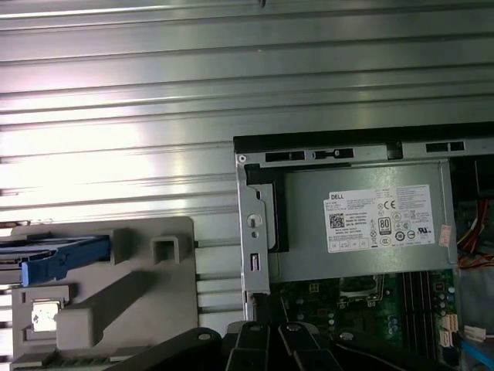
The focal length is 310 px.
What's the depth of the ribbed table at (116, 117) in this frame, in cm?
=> 37.5 centimeters
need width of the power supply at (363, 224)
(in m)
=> 0.077 meters
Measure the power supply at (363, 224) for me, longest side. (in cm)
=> 11.9 centimeters
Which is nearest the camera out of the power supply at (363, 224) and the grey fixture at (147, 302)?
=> The power supply
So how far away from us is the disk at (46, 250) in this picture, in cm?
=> 23.7 centimeters
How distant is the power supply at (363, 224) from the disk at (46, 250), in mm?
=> 242 millimeters
